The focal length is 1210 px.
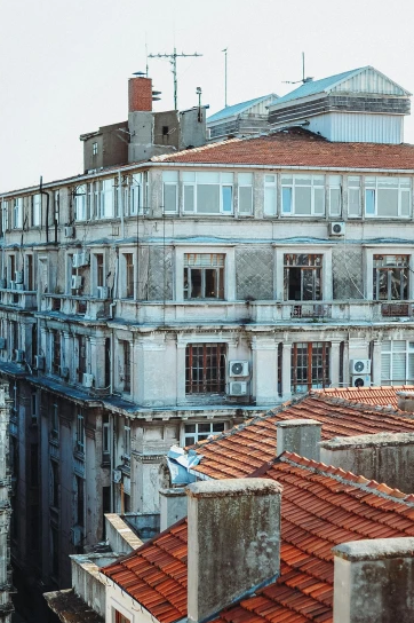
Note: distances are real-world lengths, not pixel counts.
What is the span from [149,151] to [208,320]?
36.4ft

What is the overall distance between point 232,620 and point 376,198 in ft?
116

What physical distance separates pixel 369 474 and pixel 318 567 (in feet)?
10.1

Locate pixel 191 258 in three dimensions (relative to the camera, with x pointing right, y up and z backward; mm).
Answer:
(-547, 1886, -43171)

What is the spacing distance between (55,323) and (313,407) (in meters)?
28.3

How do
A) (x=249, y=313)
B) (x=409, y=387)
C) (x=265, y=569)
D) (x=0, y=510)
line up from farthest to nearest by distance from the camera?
1. (x=249, y=313)
2. (x=0, y=510)
3. (x=409, y=387)
4. (x=265, y=569)

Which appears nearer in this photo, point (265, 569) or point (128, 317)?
point (265, 569)

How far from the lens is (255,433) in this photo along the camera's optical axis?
23.1 m

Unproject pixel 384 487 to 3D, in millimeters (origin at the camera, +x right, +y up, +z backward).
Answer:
(1895, -1870, -12880)

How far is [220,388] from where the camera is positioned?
42.9 metres

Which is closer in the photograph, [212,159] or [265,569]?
[265,569]

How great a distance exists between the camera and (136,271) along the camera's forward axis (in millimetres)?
43426

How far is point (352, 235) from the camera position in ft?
148

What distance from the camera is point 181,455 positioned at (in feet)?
68.3

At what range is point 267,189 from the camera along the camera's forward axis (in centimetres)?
4390

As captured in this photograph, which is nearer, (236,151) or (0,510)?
(0,510)

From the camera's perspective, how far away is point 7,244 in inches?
2445

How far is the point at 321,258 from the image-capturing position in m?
44.7

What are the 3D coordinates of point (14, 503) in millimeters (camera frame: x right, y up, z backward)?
(-9114, -9058, -57293)

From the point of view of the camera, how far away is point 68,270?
51909 millimetres

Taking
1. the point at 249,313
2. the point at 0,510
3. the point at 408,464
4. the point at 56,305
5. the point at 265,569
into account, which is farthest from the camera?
the point at 56,305

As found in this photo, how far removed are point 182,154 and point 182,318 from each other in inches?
233

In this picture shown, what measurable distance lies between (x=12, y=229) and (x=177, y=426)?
22759 mm
